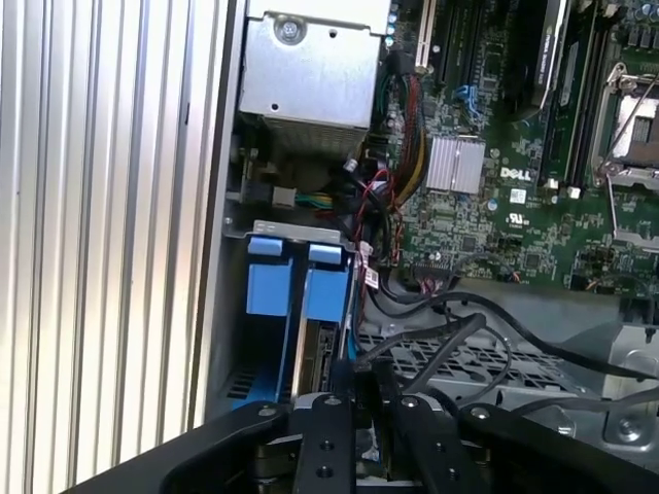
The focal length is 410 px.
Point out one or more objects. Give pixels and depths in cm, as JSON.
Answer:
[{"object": "disk", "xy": [316, 355], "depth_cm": 21.9}]

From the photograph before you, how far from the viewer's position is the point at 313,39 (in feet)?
0.62

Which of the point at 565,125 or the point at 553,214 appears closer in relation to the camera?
the point at 565,125

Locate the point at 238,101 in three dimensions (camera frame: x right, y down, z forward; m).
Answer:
(-0.043, -0.071, 0.191)

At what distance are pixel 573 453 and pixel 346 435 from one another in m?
0.05

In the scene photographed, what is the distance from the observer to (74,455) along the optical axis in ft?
1.20

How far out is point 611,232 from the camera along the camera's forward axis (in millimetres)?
351

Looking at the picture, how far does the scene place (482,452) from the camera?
99mm

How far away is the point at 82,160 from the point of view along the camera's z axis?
342mm

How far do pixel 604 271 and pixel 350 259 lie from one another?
0.27 metres

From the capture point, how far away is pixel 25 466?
0.36 m

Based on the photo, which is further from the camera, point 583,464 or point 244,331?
point 244,331

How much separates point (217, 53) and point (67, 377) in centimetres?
31.3

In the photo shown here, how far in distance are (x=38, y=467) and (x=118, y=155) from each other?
11.45 inches

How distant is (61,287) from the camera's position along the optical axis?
0.35 m

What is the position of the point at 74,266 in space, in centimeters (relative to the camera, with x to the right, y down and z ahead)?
(-22.0, 1.2, 35.0)

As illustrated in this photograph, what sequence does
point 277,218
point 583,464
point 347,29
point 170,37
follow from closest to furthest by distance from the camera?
point 583,464
point 347,29
point 277,218
point 170,37

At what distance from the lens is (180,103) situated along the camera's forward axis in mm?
345
